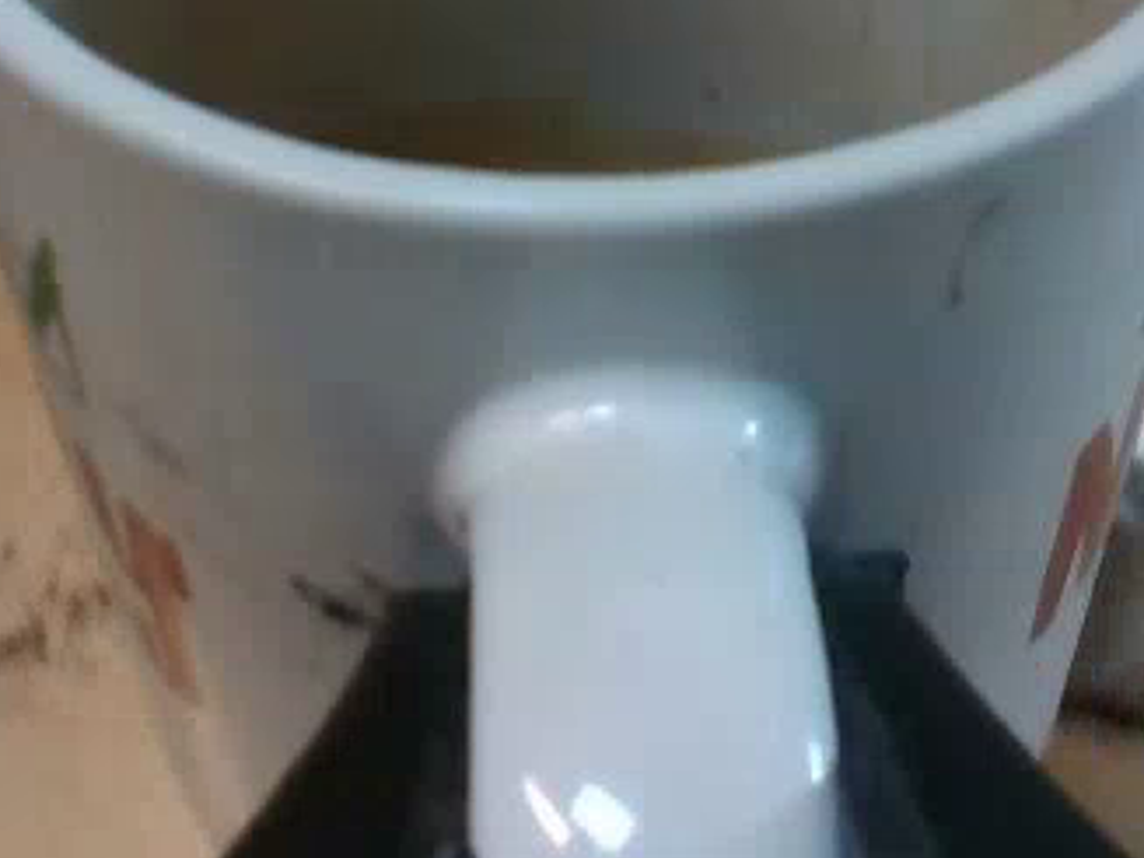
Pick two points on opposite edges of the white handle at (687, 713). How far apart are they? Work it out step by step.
Actual span ≈ 1.5 cm
Edges: (474, 726), (830, 705)
Apparent span = sqrt((830 - 474)^2 + (726 - 705)^2) = 357 px
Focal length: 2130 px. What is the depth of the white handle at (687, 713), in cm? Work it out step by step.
Distance = focal length * actual span / apparent span = 2130 * 1.5 / 357 = 8.9 cm
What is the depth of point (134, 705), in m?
0.330
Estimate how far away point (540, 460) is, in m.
0.104
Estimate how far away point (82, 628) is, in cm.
33.9
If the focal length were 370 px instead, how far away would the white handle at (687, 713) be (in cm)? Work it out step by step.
Distance = focal length * actual span / apparent span = 370 * 1.5 / 357 = 1.6 cm
